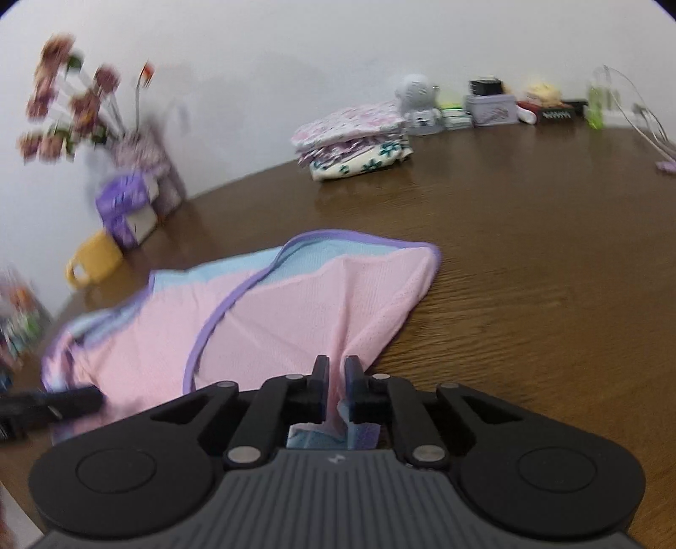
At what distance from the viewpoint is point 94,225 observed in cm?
86.5

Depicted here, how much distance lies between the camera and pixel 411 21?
0.484 meters

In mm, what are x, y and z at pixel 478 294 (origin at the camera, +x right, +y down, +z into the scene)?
(104, 7, 217)

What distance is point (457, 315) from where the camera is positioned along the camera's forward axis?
0.685 feet

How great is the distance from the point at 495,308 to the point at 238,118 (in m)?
0.707

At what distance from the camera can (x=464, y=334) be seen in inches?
7.67

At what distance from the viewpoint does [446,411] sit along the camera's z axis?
76 millimetres

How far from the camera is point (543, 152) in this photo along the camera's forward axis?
37.9cm

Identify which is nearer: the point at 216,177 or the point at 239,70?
the point at 239,70

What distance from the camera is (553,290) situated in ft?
0.637

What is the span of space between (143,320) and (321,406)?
0.332m

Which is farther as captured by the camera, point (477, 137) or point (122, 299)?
point (477, 137)

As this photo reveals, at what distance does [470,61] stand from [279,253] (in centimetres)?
61.9

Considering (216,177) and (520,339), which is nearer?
(520,339)

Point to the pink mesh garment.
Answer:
(270, 321)

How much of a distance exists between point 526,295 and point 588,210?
0.521ft

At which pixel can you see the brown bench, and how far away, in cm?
(527, 262), 22.4 cm

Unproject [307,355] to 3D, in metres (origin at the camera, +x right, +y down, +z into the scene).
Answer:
(-0.022, 0.050, 0.220)

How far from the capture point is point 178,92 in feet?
1.989
